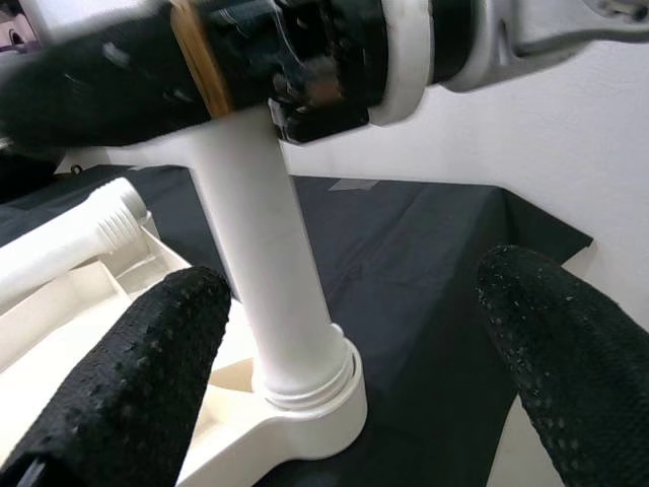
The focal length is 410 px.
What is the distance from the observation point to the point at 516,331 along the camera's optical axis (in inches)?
3.28

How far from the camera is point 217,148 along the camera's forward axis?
170mm

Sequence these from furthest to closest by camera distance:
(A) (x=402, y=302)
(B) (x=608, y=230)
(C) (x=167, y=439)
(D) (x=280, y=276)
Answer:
1. (B) (x=608, y=230)
2. (A) (x=402, y=302)
3. (D) (x=280, y=276)
4. (C) (x=167, y=439)

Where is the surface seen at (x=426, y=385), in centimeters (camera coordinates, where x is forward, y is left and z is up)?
(29.7, -7.1, -10.2)

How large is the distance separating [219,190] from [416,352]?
199 millimetres

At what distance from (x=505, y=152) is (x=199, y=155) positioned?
406mm

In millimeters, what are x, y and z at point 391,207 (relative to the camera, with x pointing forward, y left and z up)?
(512, -79, 43)

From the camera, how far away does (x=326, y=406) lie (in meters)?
0.231

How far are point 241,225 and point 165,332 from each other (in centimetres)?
12.4

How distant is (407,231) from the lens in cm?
45.3

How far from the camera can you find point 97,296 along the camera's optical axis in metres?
0.414

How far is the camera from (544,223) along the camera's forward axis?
484 millimetres

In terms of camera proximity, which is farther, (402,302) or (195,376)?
(402,302)

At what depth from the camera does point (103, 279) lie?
0.415 m

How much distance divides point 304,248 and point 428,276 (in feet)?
0.636

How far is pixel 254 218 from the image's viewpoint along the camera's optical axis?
0.621 feet

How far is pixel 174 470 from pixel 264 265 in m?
0.134

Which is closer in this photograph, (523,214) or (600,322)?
(600,322)

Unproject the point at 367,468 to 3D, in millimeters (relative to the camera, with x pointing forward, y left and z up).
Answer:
(239, -23, -131)

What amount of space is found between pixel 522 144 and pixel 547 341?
0.447 metres

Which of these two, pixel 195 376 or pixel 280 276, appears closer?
pixel 195 376

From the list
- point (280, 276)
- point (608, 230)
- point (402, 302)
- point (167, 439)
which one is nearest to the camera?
point (167, 439)

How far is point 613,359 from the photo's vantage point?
0.062 meters
